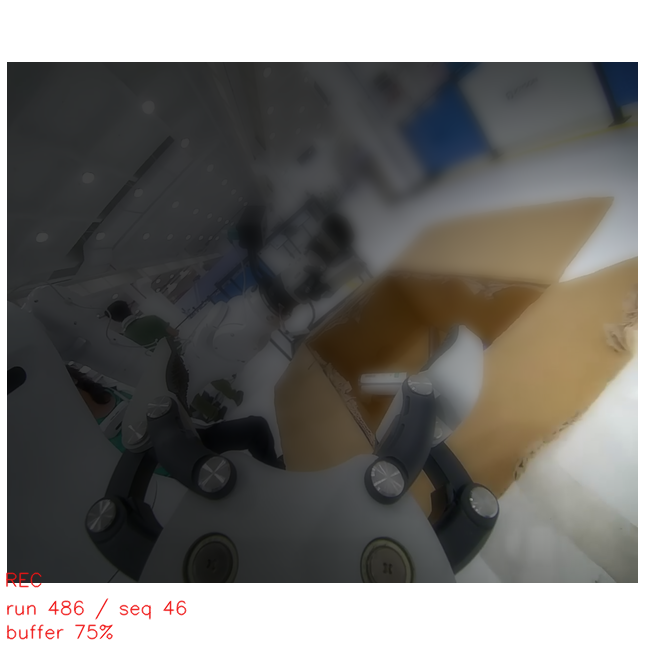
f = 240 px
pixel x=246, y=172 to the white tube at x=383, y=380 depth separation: 5.43 m
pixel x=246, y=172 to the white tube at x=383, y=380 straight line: 6.79 m
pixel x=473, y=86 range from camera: 2.41 m
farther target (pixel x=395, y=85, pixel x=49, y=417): pixel x=395, y=85
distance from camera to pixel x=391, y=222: 3.77 m
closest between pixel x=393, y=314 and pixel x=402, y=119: pixel x=393, y=314
